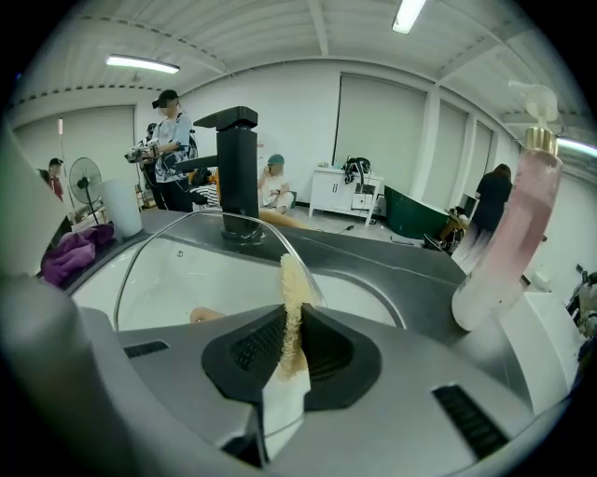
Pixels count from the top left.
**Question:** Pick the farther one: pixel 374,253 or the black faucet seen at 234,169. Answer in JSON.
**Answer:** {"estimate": "pixel 374,253"}

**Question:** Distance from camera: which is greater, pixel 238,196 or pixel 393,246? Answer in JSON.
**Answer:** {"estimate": "pixel 393,246"}

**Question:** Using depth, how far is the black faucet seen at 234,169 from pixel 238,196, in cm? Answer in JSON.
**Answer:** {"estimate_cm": 3.8}

